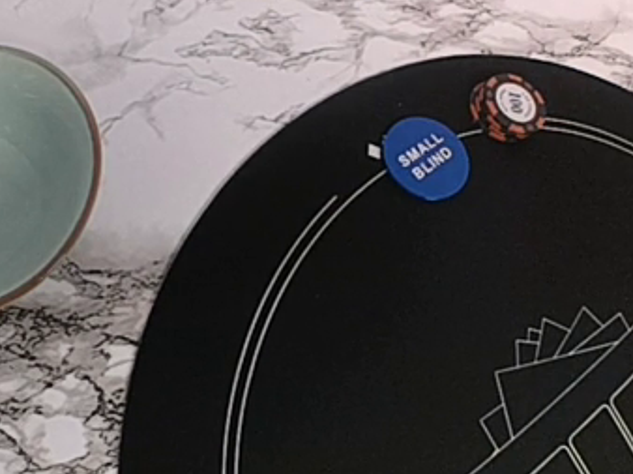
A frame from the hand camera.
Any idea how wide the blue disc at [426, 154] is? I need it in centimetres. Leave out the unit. 4.9
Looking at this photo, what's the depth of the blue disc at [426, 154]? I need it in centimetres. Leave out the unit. 32.8
